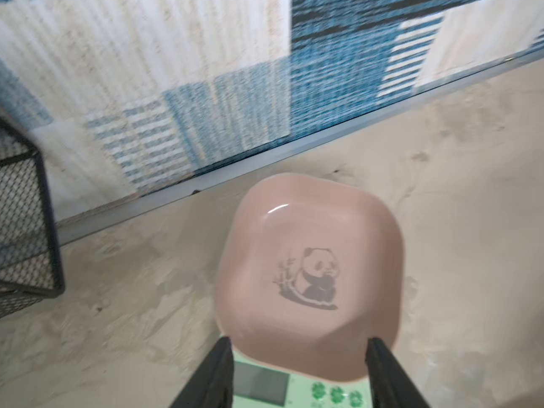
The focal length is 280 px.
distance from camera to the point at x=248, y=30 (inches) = 9.9
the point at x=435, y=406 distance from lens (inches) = 9.1
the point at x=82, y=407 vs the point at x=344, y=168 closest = point at x=82, y=407
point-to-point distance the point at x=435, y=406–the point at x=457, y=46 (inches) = 16.2
